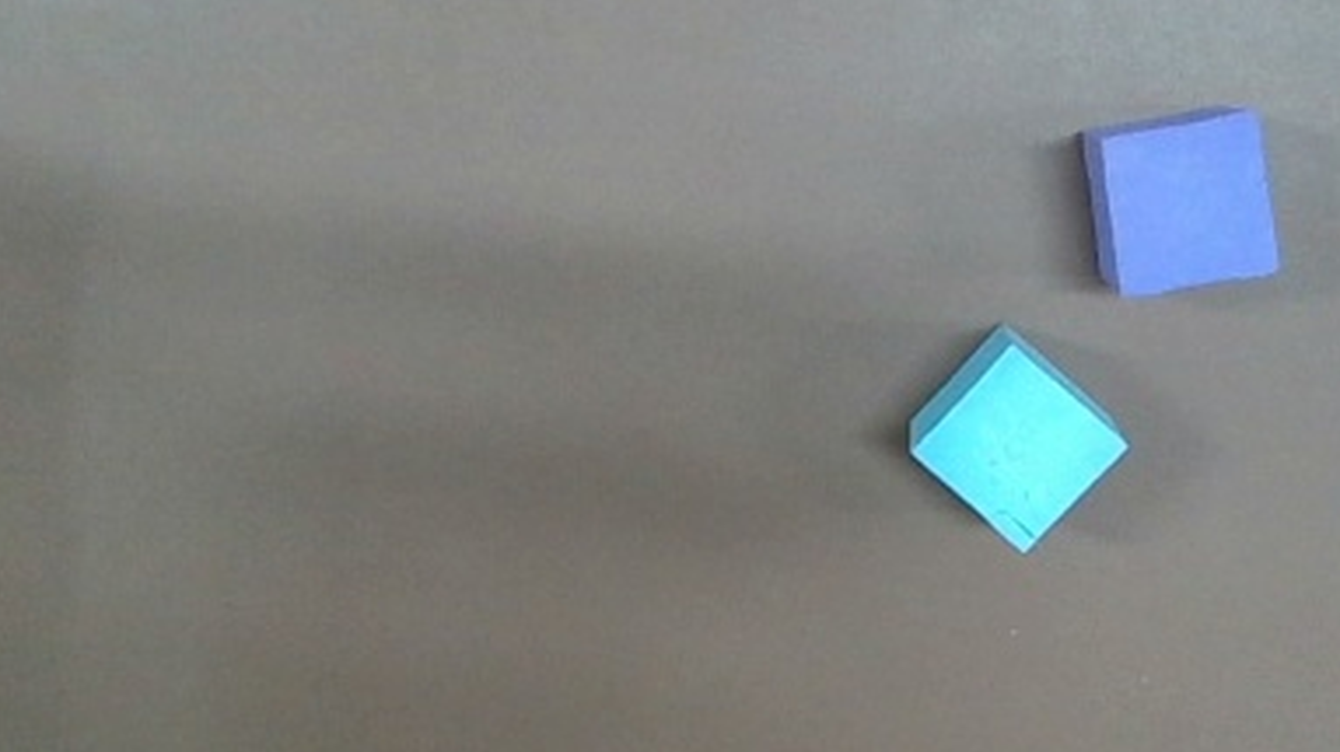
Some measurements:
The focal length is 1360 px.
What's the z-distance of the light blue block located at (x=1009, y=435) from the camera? 52.4 cm
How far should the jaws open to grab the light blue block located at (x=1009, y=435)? 6.6 cm
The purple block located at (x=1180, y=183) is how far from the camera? 49.9 cm
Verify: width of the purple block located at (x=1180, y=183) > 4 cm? yes
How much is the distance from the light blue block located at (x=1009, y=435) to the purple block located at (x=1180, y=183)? 11.4 cm
